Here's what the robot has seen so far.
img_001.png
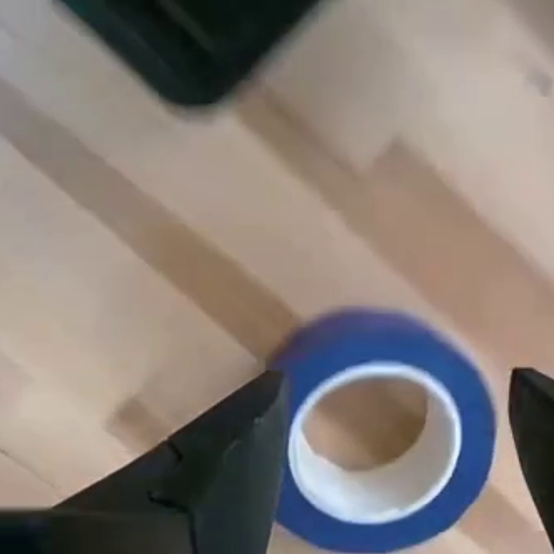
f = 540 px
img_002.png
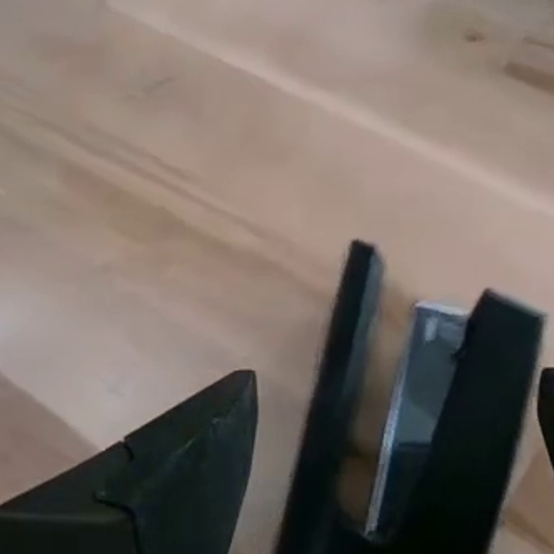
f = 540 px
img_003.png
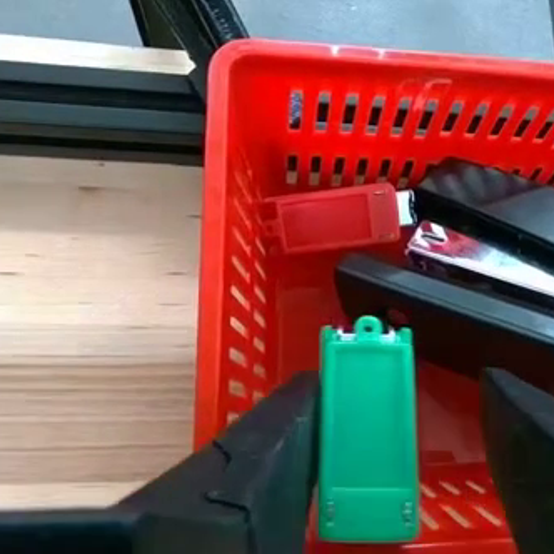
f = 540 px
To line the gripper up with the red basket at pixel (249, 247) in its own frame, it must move 2.1 cm up.
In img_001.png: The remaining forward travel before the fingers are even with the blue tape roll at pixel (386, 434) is 3.9 cm.
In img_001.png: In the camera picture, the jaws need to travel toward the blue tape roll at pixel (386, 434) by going down.
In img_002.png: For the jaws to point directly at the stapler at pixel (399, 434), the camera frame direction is down.
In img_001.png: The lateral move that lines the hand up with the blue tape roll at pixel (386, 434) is 0.2 cm left.
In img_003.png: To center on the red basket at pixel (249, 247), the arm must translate left.
